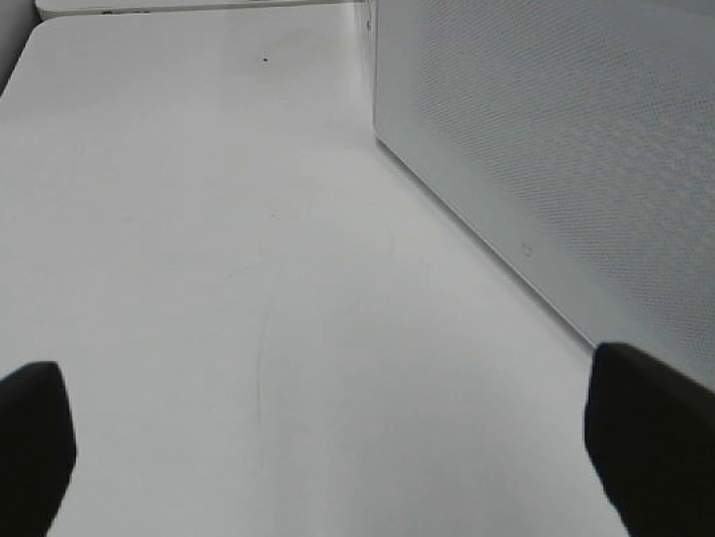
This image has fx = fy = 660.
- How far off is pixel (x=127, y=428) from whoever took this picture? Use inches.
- roughly 15.4 inches
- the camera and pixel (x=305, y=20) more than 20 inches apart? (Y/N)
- Y
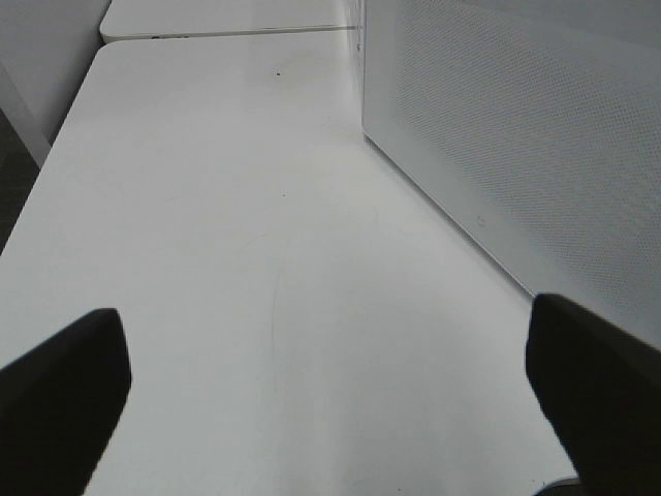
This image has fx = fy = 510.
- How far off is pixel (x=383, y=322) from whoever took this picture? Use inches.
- roughly 16.1 inches
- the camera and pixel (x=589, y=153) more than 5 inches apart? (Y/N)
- Y
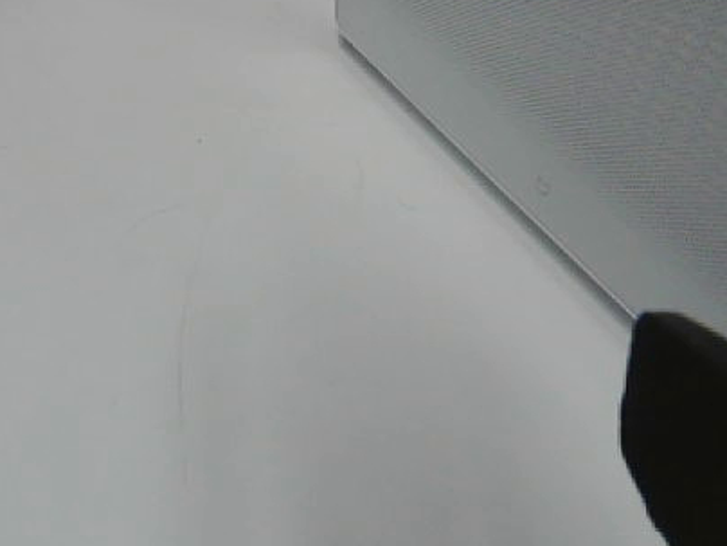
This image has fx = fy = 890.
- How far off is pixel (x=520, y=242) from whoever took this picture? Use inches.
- roughly 18.2 inches
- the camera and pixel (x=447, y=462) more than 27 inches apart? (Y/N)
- N
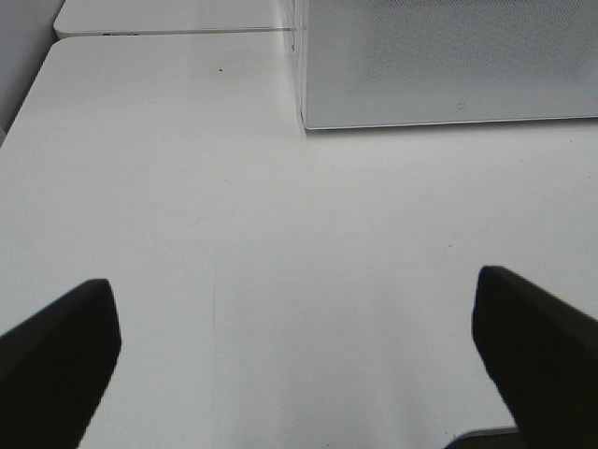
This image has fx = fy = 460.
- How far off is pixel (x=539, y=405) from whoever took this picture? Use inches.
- roughly 3.8 inches
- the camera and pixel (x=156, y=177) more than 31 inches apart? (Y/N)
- N
